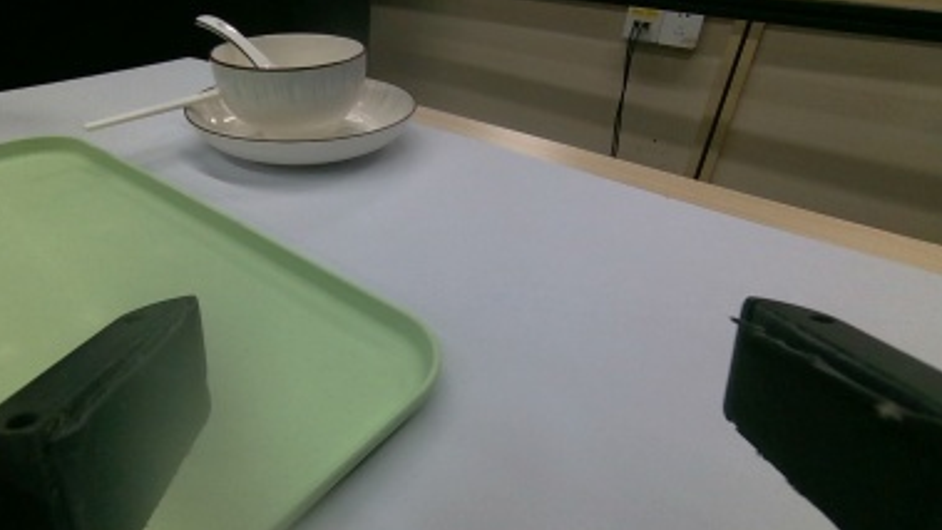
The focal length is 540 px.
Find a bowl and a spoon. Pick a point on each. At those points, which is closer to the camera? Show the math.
Bowl: pixel (294, 98), depth ≈ 36.9 cm
Spoon: pixel (210, 23), depth ≈ 41.8 cm
Depths: 36.9 < 41.8
Closer: bowl
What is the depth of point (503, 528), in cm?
17.3
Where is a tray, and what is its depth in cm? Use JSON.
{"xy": [45, 237], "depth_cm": 29.9}
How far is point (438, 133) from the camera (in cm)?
46.8
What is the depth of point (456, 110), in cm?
178.9
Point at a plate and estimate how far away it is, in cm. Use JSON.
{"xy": [331, 148], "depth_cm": 37.4}
